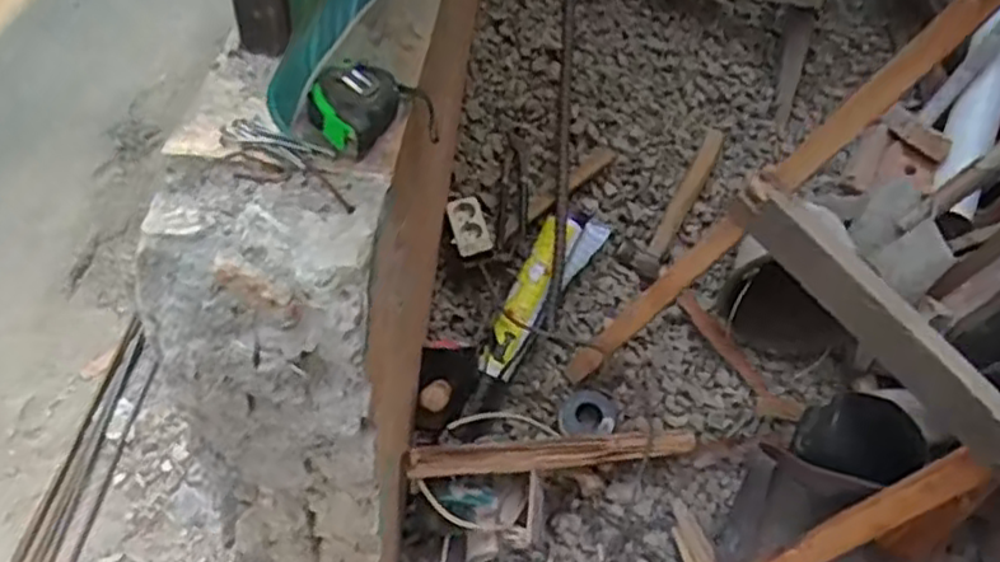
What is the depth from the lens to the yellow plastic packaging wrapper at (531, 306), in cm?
134.3
